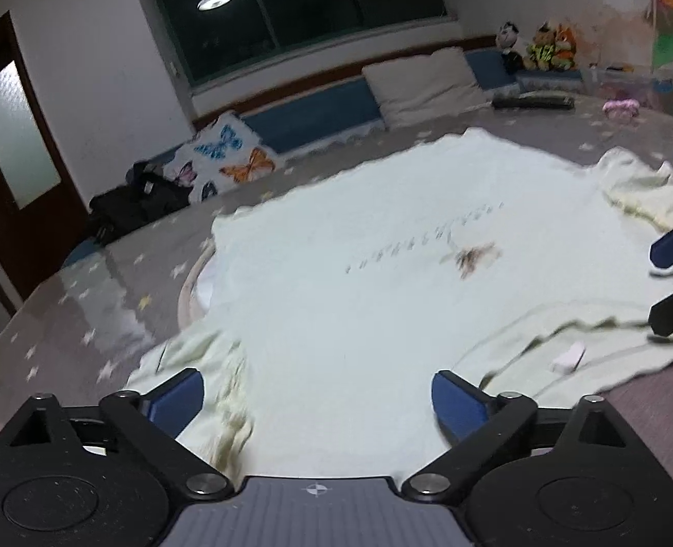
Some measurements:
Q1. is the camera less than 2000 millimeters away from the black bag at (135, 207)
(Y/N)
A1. Y

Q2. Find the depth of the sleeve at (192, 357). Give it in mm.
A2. Around 239 millimeters.

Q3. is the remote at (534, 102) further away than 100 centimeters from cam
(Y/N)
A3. N

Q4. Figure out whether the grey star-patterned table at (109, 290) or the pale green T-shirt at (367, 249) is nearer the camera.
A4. The pale green T-shirt sits closer.

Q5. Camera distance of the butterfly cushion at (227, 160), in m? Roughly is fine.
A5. Somewhere near 1.61 meters.

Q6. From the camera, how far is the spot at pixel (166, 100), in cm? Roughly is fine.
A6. Close to 177 centimeters.

